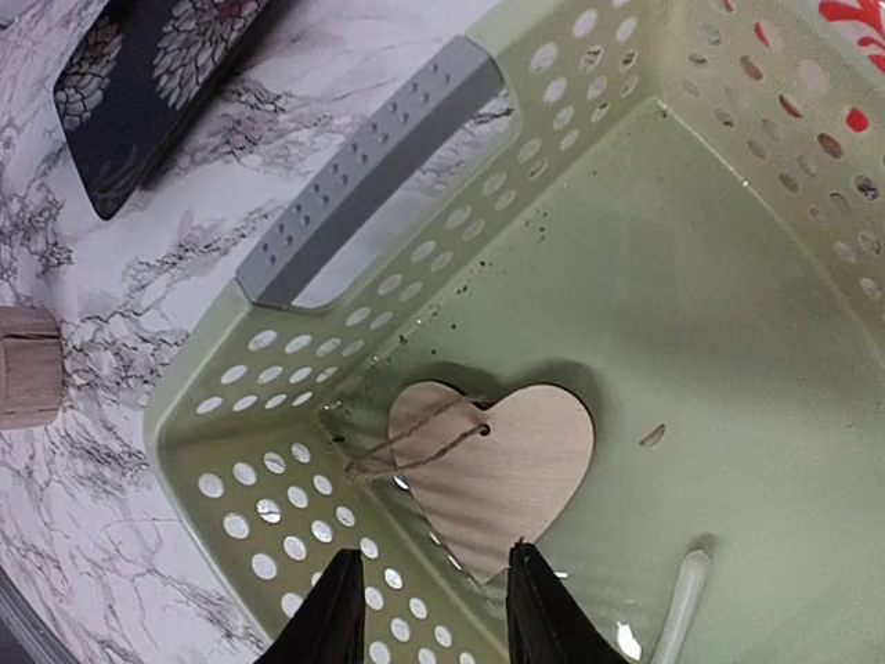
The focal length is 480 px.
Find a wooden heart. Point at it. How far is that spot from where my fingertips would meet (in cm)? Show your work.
Where the fingertips would meet: at (435, 569), depth ≈ 9.4 cm
Wooden heart: at (491, 471), depth ≈ 16.7 cm
Forward = object depth - fingertip depth = 16.7 - 9.4 = 7.3 cm
Right of the fingertips ≈ 2.1 cm
Down from the fingertips ≈ 0.0 cm
Total distance = sqrt(forward^2 + right^2 + down^2) = sqrt(7.3^2 + 2.1^2 + 0.0^2) = 7.6 cm
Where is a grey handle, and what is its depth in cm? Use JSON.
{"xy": [367, 166], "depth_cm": 10.0}
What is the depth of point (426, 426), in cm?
17.4
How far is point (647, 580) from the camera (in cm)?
15.0
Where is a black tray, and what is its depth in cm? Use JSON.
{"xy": [152, 69], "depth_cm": 23.9}
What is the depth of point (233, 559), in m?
0.118
